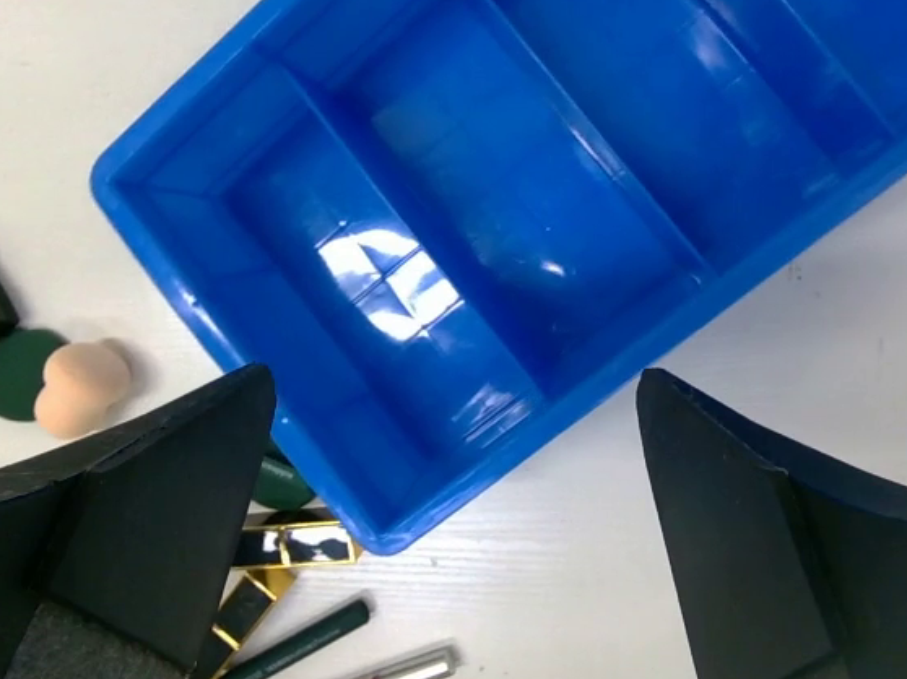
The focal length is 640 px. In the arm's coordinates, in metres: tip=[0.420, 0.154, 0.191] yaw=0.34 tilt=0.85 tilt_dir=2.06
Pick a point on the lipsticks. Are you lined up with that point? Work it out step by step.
Lipsticks: pixel (293, 540)
Where the gripper would land, going straight down: (526, 325)
Offset right in the picture ≈ -0.117 m
Offset up in the picture ≈ -0.110 m
Picture right, in the arm's axes = (cos(yaw), sin(yaw)) = (cos(0.34), sin(0.34)) = (0.943, 0.333)
Picture up, in the arm's axes = (-sin(yaw), cos(yaw)) = (-0.333, 0.943)
Move = offset right × picture right + offset up × picture up = -0.117 × (0.943, 0.333) + (-0.110) × (-0.333, 0.943) = (-0.074, -0.143) m
Goal = tip + move = (0.420, 0.154) + (-0.074, -0.143) = (0.346, 0.011) m
Length of the move = √((-0.074)² + (-0.143)²) = 0.161 m
Lined up (within 0.02 m)? 0.161 ≥ 0.02, so no
